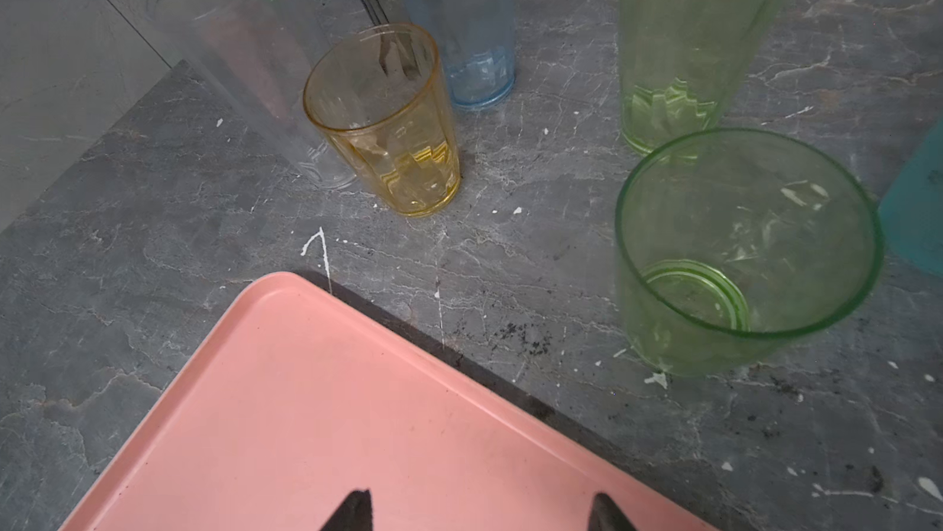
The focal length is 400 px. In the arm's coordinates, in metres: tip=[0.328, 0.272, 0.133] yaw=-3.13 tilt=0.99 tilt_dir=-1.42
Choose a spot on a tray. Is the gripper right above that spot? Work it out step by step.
Tray: pixel (307, 408)
Going straight down, the gripper lands at: (523, 512)
Error right in the picture: about -0.129 m
Error up in the picture: about 0.054 m
Picture right, in the arm's axes = (cos(yaw), sin(yaw)) = (cos(-3.13), sin(-3.13)) = (-1.000, -0.012)
Picture up, in the arm's axes = (-sin(yaw), cos(yaw)) = (0.012, -1.000)
Move = error right * picture right + error up * picture up = -0.129 * (-1.000, -0.012) + 0.054 * (0.012, -1.000) = (0.130, -0.052) m
New position = tip + move = (0.328, 0.272) + (0.130, -0.052) = (0.458, 0.220) m
Length of the move = sqrt(0.130^2 + (-0.052)^2) = 0.140 m
Lined up (within 0.02 m)? 0.140 >= 0.02, so no
